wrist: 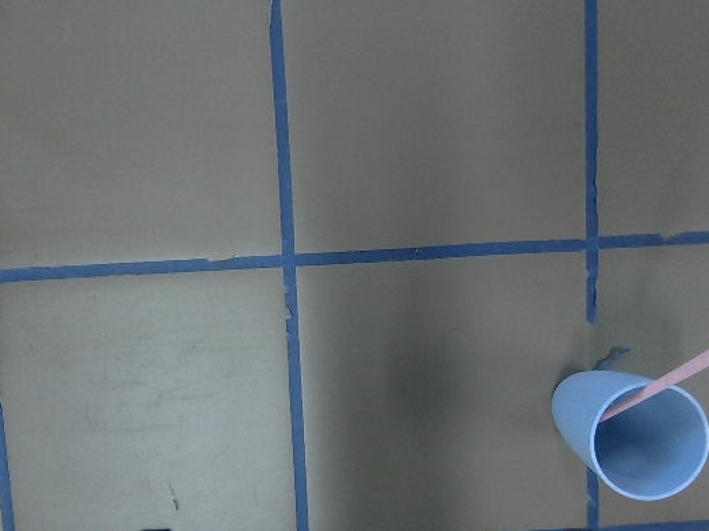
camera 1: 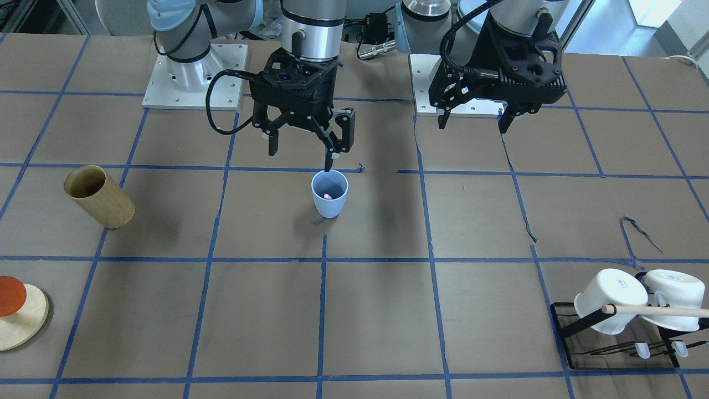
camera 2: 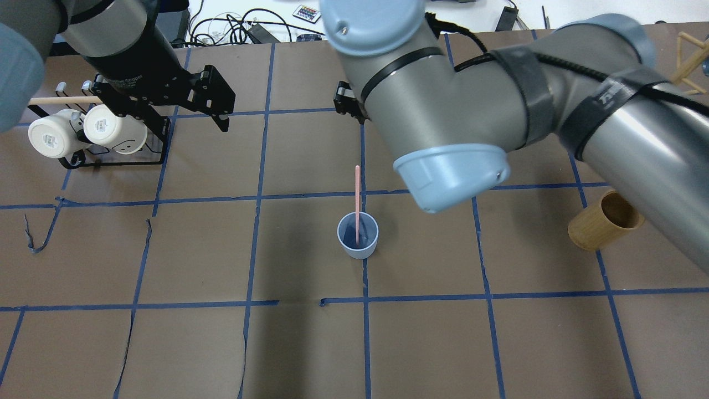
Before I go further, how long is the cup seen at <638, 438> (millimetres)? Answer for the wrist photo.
About 110 mm.

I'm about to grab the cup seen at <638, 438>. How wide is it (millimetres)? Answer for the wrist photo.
Just about 78 mm.

